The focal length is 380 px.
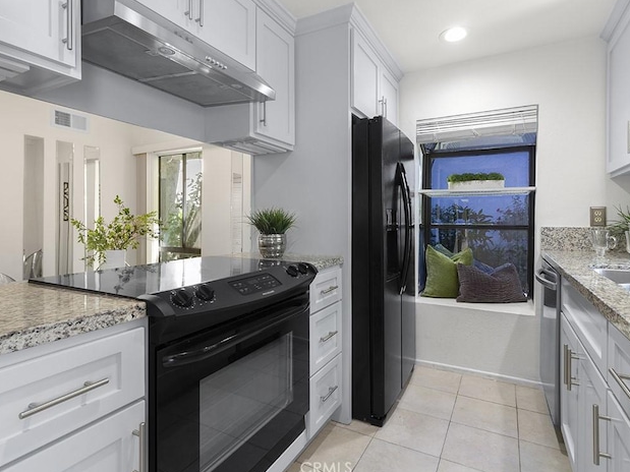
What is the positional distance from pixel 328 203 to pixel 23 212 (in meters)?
1.43

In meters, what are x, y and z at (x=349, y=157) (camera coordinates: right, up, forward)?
(0.20, 0.45, 2.13)

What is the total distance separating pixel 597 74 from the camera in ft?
8.11

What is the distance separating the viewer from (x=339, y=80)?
2.15 m

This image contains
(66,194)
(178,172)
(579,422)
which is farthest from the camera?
(178,172)

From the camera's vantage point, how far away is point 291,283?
1553mm

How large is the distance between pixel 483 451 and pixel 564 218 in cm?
165

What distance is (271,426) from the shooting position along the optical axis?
1.52 meters

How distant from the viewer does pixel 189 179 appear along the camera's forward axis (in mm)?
2771

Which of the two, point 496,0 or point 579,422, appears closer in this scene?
point 579,422

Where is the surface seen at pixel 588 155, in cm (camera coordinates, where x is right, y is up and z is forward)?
(184, 54, 251)

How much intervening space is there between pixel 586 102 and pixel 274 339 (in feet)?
8.45

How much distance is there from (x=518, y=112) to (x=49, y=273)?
3.01 meters

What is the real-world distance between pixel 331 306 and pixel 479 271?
56.9 inches

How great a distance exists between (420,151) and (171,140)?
78.7 inches

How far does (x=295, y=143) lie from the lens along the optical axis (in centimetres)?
232

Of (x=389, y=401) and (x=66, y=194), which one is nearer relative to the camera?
(x=66, y=194)

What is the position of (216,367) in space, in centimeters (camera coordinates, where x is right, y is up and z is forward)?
(-31, -42, 121)

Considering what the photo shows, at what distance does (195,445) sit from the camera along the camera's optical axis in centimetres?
115

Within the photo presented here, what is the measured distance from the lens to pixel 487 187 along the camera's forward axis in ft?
9.43

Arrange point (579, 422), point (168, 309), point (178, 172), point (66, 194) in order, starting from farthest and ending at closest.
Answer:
point (178, 172) → point (66, 194) → point (579, 422) → point (168, 309)

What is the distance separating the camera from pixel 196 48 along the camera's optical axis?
4.50 feet

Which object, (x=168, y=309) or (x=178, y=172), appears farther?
(x=178, y=172)
